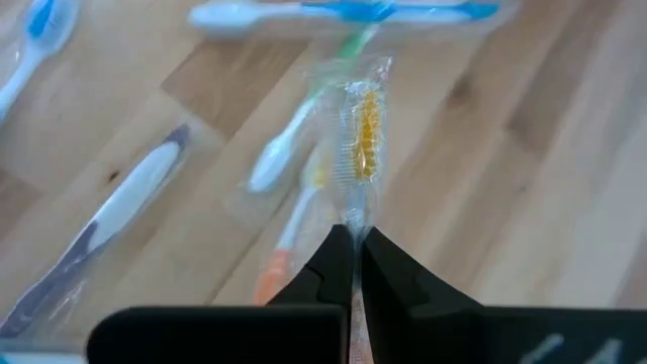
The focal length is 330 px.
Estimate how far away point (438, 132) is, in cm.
20.5
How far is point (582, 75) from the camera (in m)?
0.237
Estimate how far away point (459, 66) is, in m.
0.214
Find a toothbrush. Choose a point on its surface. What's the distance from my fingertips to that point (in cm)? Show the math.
Where the fingertips would meet: pixel (355, 238), depth ≈ 10.9 cm
Toothbrush: pixel (143, 183), depth ≈ 16.0 cm
Ahead = object depth - fingertip depth = 16.0 - 10.9 = 5.1 cm
Right of the fingertips ≈ -9.9 cm
Down from the fingertips ≈ -1.8 cm
Straight-line distance = √(ahead² + right² + down²) = √(5.1² + (-9.9)² + (-1.8)²) = 11.3 cm
